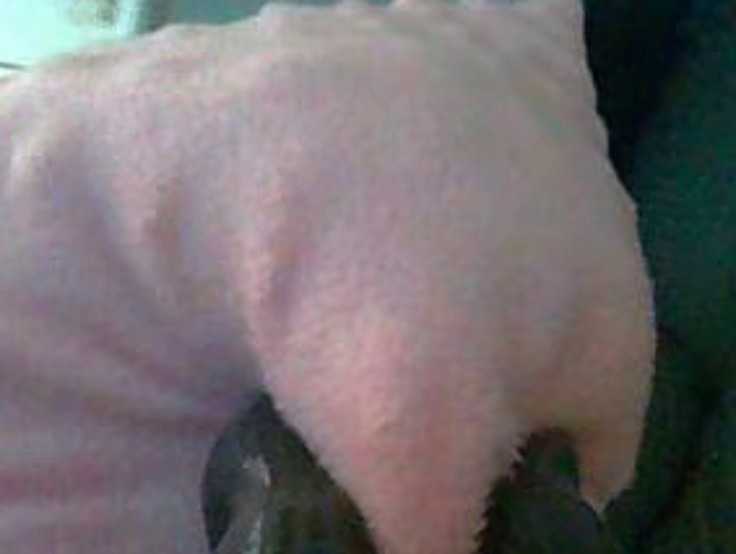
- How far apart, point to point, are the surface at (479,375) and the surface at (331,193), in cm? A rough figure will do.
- I get 2 cm.
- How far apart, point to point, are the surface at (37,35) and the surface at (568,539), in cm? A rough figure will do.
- I get 52 cm.
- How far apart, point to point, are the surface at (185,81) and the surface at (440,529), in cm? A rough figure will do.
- I get 6 cm.
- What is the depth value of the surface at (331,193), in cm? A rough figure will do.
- Depth: 9 cm.
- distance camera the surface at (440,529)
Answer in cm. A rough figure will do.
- Its depth is about 7 cm.
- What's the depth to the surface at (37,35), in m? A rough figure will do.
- That's 0.54 m.
